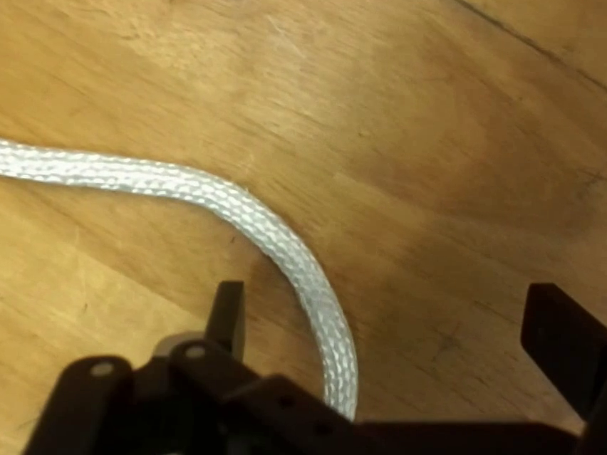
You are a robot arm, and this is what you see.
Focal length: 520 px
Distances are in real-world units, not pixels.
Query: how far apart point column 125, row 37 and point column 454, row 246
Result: That's roughly 14.9 cm.
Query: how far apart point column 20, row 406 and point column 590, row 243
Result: That's roughly 23.2 cm.
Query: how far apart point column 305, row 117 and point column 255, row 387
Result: That's roughly 12.7 cm.
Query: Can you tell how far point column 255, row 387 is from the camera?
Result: Its depth is about 9.5 cm.
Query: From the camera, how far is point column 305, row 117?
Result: I'd estimate 19.9 cm.
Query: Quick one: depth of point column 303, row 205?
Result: Roughly 20.2 cm.
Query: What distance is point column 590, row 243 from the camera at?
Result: Roughly 20.4 cm from the viewpoint.
